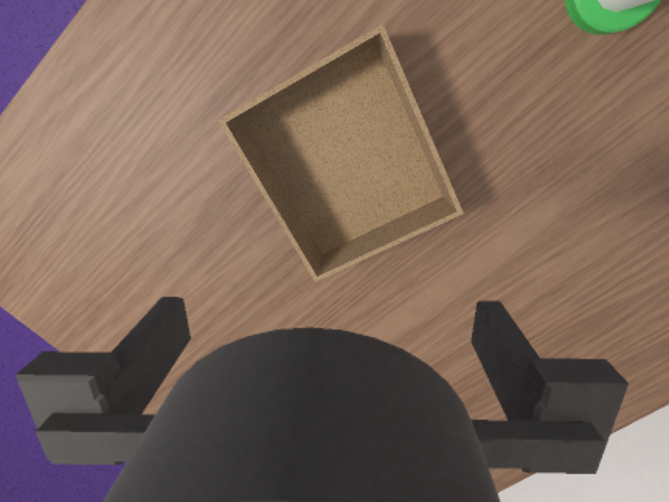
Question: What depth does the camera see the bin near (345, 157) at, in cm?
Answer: Estimated at 43.0 cm.

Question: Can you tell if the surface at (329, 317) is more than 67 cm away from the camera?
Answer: no

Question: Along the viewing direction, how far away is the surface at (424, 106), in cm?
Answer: 40.8 cm, roughly.

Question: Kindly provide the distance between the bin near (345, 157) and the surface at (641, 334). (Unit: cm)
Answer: Around 46.7 cm, point to point.

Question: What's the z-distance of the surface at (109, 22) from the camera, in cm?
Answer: It's 39.5 cm away.

